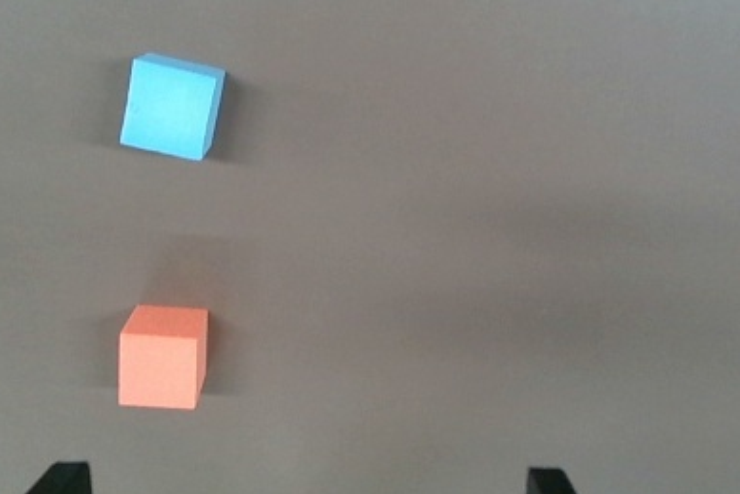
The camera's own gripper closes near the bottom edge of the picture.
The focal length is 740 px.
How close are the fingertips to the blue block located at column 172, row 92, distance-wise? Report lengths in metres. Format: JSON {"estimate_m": 0.407}
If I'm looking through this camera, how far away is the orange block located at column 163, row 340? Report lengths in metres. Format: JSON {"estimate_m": 0.580}
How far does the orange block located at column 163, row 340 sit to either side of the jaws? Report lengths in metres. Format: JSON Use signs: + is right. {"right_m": -0.144}
